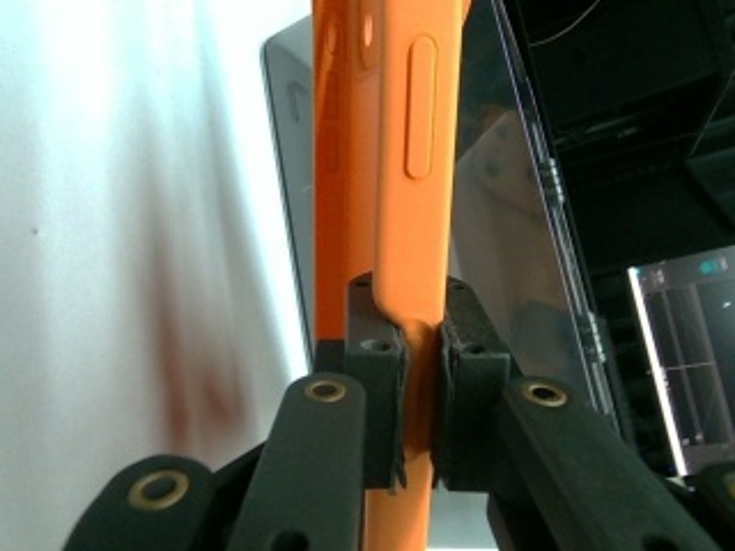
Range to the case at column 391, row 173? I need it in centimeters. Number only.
7.8
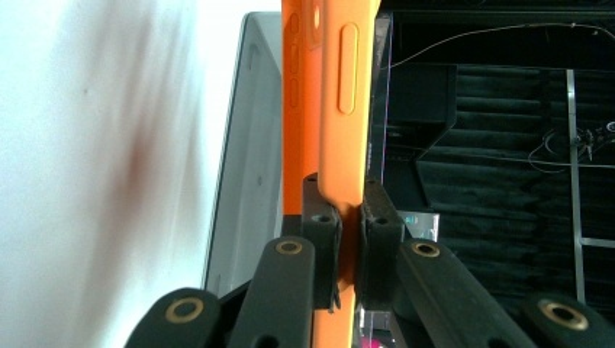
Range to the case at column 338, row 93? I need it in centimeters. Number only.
7.7
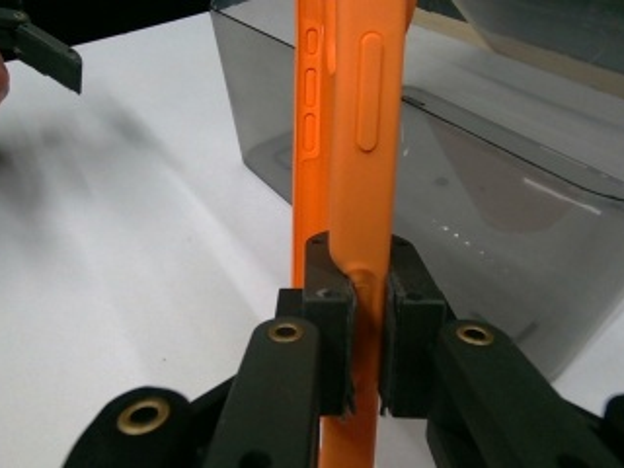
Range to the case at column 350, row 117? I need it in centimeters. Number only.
7.5
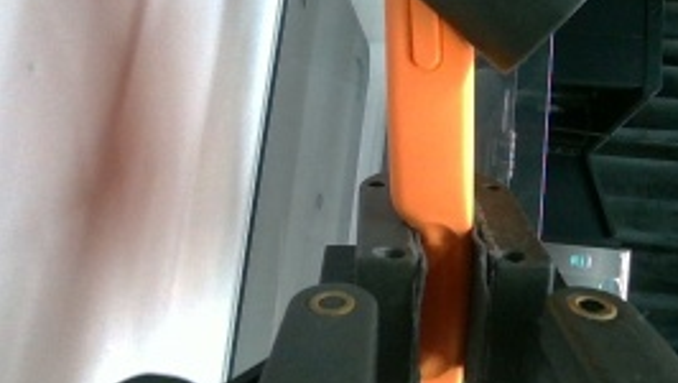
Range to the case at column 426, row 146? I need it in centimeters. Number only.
8.5
